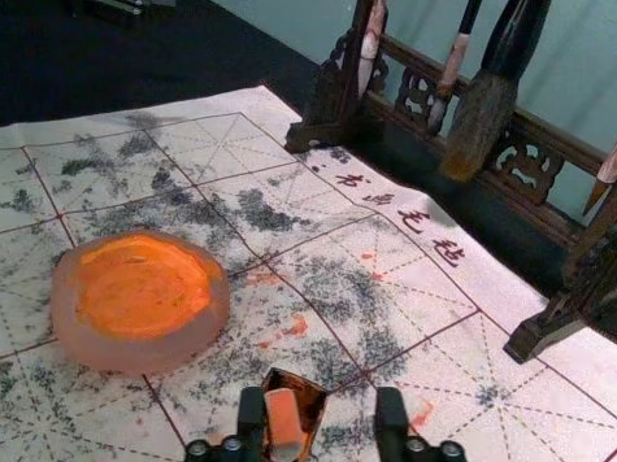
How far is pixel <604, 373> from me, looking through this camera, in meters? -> about 0.290 m
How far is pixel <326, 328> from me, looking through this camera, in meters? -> about 0.285 m
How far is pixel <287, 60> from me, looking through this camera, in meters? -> about 0.623 m
